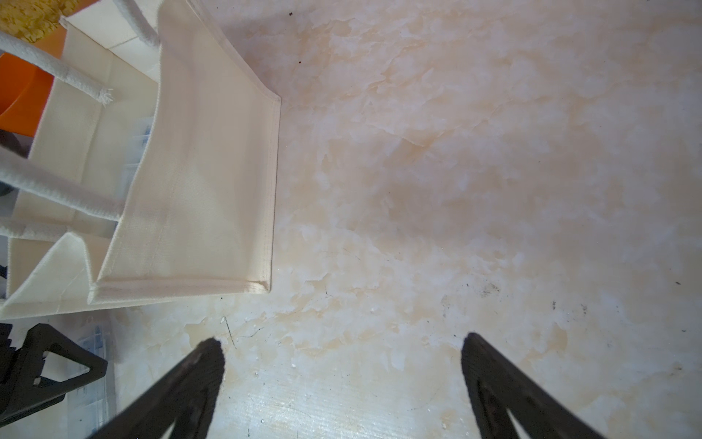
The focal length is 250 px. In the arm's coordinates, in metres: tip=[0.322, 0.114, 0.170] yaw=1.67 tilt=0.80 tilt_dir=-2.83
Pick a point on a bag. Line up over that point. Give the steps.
Bag: pixel (188, 244)
Going straight down, the gripper lands at: (379, 321)
Offset right in the image: about -0.140 m
Offset up in the image: about 0.056 m
Image right, in the arm's axes = (cos(yaw), sin(yaw)) = (cos(1.67), sin(1.67)) = (-0.099, 0.995)
Image up, in the arm's axes = (-sin(yaw), cos(yaw)) = (-0.995, -0.099)
Move = offset right * image right + offset up * image up = -0.140 * (-0.099, 0.995) + 0.056 * (-0.995, -0.099) = (-0.042, -0.145) m
Target = tip + move = (0.322, 0.114) + (-0.042, -0.145) = (0.280, -0.031) m
Length of the move = sqrt((-0.042)^2 + (-0.145)^2) = 0.151 m
Lined up already (within 0.02 m)? 0.151 >= 0.02, so no
